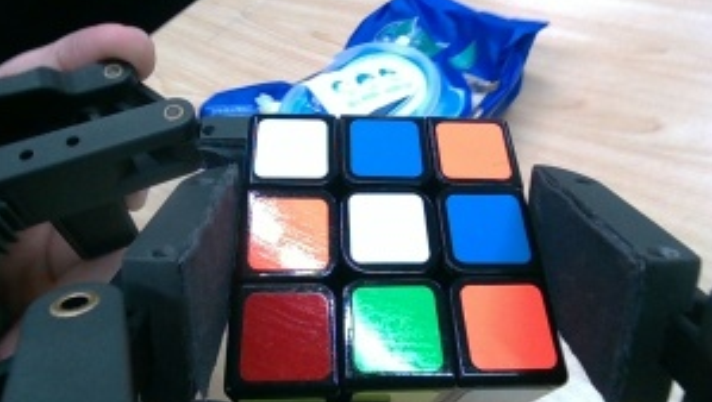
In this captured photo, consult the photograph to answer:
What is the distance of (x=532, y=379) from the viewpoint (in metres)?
0.08

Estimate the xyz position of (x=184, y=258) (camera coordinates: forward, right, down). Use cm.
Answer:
(6.5, -2.2, 0.7)

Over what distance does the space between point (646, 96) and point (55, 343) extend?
1.043 ft

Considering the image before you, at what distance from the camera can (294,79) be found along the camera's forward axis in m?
0.38

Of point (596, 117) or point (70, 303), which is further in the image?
point (596, 117)

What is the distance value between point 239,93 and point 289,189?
23.4 centimetres

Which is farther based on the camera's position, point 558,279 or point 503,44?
point 503,44

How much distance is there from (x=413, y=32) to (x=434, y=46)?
0.02 m

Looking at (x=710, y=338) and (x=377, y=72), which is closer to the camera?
(x=710, y=338)

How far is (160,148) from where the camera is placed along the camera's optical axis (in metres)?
0.12

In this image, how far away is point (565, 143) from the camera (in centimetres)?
28.5

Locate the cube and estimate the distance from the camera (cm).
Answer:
[386, 231], 9.2 cm

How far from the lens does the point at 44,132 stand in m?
0.13

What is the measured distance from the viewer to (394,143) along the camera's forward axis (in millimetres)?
103

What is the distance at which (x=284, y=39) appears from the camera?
1.367 feet

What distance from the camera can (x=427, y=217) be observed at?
0.311 feet

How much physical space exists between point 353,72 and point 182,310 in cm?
24.6

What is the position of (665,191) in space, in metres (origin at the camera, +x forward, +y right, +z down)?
(0.254, 0.150, -0.005)
